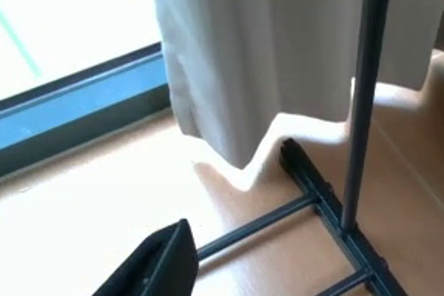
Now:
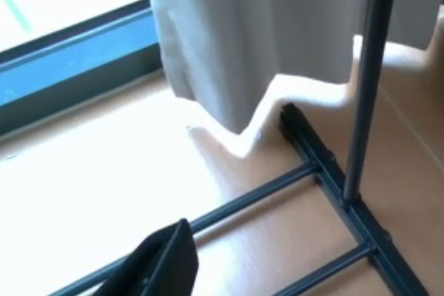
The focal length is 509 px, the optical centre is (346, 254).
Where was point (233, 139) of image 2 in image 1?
[236, 173]
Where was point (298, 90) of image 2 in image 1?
[298, 128]
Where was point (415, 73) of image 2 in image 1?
[410, 112]
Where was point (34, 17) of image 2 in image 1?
[45, 64]
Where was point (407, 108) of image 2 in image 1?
[401, 143]
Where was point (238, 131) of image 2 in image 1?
[241, 166]
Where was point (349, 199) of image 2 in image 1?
[346, 228]
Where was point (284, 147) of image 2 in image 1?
[285, 180]
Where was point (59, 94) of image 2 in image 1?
[72, 132]
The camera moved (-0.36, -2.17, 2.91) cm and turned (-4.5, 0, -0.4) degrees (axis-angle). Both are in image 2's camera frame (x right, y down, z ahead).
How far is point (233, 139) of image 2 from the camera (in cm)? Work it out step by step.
Same point in image 1: (236, 173)
Lens distortion: small
With the camera's turn undone = (236, 173) rotated by (4.5, 0, 0.4) degrees = (235, 131)
Disparity in y = 131 - 139 = -8 px, too small to triangulate
Depth: about 84.6 cm
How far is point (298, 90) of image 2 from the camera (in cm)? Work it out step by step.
Same point in image 1: (298, 128)
Lens distortion: small
With the camera's turn undone = (298, 128) rotated by (4.5, 0, 0.4) degrees = (298, 84)
Disparity in y = 84 - 90 = -6 px, too small to triangulate
Depth: about 88.4 cm
